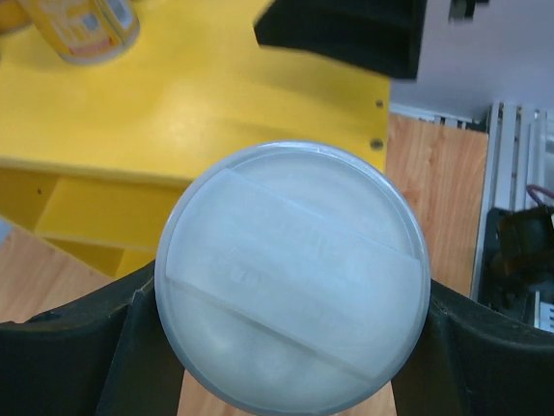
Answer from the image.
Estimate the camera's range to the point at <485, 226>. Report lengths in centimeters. 54.7 cm.
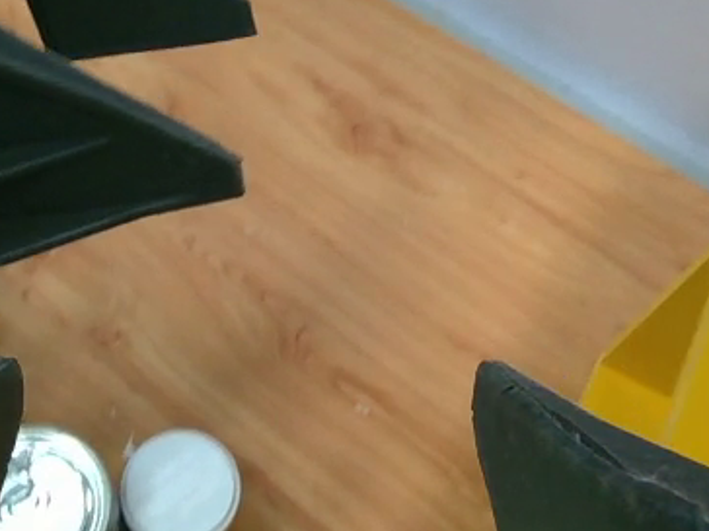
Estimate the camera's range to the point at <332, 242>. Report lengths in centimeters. 59.3 cm.
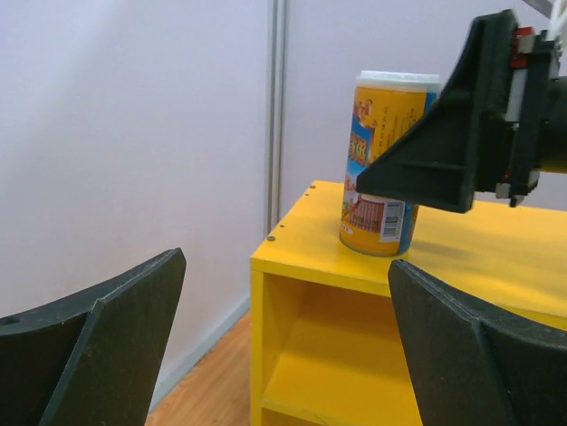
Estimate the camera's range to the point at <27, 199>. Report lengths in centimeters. 35.6 cm.
